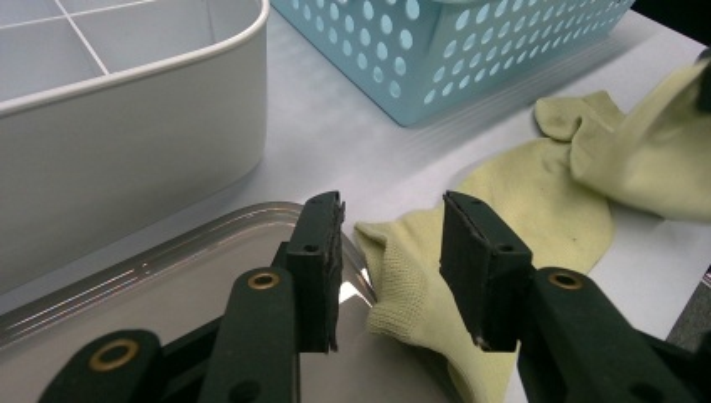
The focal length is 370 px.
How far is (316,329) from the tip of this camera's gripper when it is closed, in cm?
5.0

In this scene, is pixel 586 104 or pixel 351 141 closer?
pixel 351 141

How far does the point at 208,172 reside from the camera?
6.13 inches

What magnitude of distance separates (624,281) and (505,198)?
0.228 ft

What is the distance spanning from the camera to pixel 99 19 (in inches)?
6.04

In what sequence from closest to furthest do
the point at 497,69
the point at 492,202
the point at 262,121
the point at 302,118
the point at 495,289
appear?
the point at 495,289
the point at 262,121
the point at 492,202
the point at 302,118
the point at 497,69

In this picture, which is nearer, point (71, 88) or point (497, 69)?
point (71, 88)

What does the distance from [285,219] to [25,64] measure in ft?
0.403

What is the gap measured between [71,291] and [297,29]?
212 mm

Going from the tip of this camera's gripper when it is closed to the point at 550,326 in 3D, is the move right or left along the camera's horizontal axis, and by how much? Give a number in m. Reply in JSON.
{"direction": "right", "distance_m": 0.020}

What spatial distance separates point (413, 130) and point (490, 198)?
0.063m

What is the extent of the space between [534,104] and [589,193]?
3.21 inches

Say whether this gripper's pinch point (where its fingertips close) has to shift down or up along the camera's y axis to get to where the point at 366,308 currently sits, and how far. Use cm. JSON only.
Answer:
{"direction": "down", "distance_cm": 4.2}

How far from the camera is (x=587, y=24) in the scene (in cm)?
27.7

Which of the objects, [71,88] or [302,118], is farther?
[302,118]

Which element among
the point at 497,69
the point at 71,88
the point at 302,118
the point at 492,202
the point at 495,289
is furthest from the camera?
the point at 497,69

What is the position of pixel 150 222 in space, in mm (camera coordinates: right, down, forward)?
(-89, 9, 156)

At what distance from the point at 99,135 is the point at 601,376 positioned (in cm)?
13.1

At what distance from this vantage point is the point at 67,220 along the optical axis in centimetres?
12.5

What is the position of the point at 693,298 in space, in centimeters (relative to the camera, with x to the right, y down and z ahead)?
(16.9, 4.8, 18.2)

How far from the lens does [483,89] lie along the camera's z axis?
0.813 ft

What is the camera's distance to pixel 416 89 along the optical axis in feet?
0.643

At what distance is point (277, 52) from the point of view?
0.812ft

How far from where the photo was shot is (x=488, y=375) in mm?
134

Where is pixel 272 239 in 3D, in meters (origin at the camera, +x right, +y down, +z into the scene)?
(-0.038, 0.017, 0.163)

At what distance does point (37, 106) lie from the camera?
0.091m

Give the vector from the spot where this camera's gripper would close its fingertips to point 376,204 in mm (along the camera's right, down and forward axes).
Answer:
(0, -1, 74)
